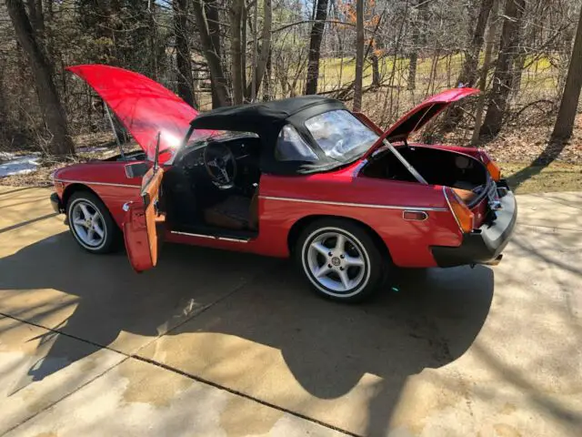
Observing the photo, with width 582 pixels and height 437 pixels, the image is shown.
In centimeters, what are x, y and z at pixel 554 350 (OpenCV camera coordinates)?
(160, 80, 284)

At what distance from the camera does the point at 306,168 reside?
3473 mm

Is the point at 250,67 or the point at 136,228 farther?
the point at 250,67

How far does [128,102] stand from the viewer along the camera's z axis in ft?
15.2

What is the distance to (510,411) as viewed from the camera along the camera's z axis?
2.37m

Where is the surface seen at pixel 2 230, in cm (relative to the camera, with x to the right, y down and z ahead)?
(-343, 15, 557)

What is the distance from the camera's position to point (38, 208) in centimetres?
644

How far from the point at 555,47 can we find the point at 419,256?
8.71m

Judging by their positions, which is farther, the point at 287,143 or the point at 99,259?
the point at 99,259

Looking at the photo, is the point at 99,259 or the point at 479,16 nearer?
the point at 99,259

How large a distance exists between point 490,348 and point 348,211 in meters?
1.24

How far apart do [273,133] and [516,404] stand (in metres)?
2.40

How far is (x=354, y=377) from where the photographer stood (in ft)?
8.81

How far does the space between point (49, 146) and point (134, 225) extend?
768 centimetres

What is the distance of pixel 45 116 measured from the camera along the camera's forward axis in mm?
9367

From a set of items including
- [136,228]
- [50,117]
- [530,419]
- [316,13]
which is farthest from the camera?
[316,13]

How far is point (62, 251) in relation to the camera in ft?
16.0

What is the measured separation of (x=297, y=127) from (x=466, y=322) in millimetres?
1892

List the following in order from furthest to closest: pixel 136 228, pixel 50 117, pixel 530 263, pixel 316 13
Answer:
pixel 316 13
pixel 50 117
pixel 530 263
pixel 136 228

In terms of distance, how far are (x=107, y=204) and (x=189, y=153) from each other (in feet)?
3.20

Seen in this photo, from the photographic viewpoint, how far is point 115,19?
38.3ft

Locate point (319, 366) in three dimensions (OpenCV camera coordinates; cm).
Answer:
(17, 88, 280)

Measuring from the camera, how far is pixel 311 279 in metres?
3.57
